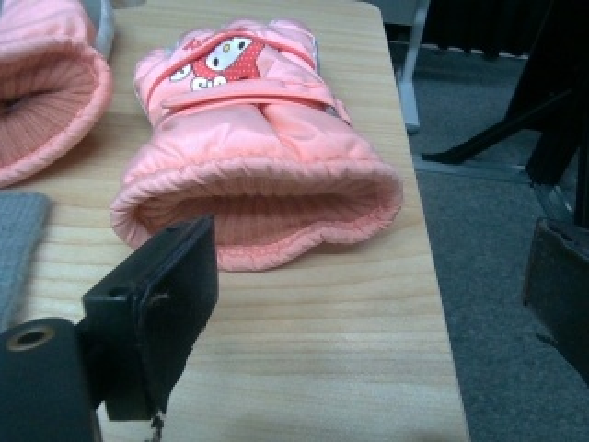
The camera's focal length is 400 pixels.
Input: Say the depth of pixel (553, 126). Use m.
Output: About 1.10m.
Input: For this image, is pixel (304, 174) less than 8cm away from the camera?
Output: No.
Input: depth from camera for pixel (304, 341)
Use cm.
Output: About 13cm.
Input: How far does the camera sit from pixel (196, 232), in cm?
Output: About 9cm.
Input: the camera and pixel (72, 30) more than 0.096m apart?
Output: Yes.
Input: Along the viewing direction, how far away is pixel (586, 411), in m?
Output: About 0.69m.
